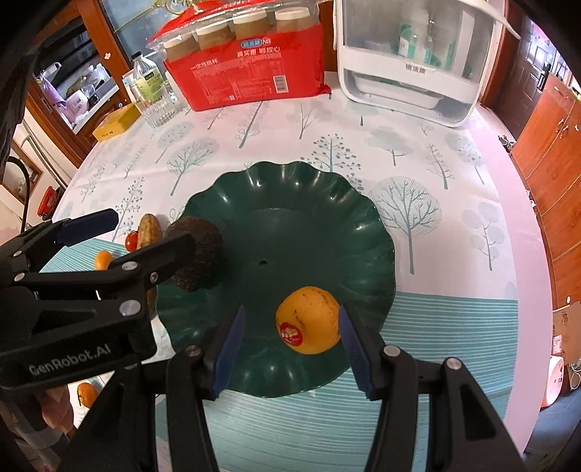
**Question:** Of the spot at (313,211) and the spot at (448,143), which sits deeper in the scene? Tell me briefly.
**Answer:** It would be the spot at (448,143).

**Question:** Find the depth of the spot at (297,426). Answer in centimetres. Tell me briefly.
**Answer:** Maybe 16 centimeters.

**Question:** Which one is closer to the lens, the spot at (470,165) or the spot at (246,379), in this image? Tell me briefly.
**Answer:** The nearer one is the spot at (246,379).

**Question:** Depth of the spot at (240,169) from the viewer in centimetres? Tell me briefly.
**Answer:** It's about 28 centimeters away.

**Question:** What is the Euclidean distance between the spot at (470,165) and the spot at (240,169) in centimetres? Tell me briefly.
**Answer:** About 36 centimeters, straight-line.

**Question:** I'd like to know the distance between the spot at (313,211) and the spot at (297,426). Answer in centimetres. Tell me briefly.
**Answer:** approx 22 centimeters

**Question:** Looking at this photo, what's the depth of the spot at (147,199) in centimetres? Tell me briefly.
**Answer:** Maybe 29 centimeters.

